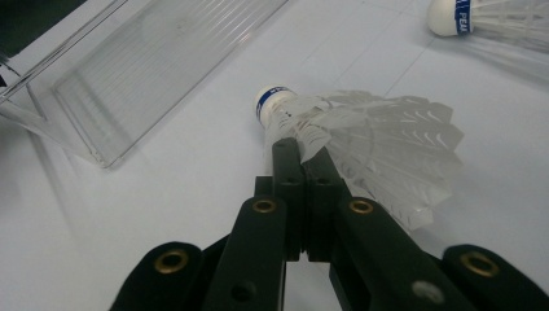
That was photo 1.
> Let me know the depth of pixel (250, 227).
6.7 cm
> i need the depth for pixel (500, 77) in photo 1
14.6 cm
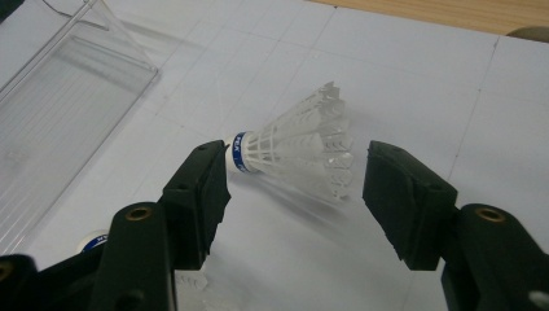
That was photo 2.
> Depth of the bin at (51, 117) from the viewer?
25.4 cm
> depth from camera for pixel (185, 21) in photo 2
27.4 cm
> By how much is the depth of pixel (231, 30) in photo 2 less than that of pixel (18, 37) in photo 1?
8.8 cm
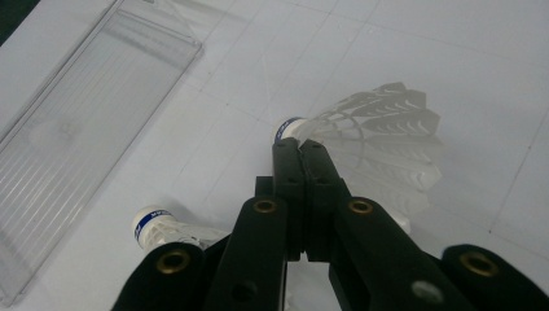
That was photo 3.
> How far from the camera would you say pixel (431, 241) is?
14.8 cm
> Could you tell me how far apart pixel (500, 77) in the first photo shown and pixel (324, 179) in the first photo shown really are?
13.2 cm
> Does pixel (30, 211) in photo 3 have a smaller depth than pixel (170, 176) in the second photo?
nope
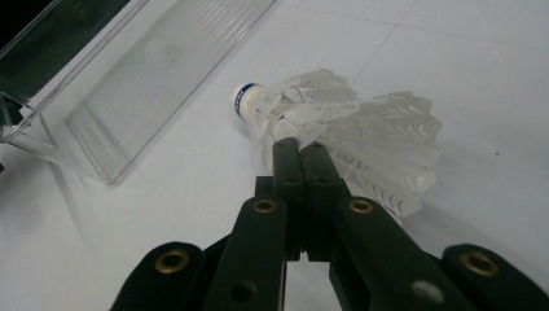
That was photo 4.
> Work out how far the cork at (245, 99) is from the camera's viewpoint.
17.3 cm
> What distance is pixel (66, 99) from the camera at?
33.7 cm
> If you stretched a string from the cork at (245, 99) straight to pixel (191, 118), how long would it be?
7.3 cm
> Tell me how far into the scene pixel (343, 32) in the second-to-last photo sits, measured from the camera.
20.9 cm
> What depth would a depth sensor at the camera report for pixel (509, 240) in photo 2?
6.1 cm
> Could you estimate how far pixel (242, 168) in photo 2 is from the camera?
17.1 cm
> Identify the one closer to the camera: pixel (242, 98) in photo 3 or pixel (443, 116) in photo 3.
pixel (443, 116) in photo 3
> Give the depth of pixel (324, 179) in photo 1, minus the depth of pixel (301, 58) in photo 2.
-14.0 cm
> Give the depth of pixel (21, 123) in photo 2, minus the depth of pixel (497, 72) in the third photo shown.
9.2 cm
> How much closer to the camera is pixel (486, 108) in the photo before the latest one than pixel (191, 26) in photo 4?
13.0 cm
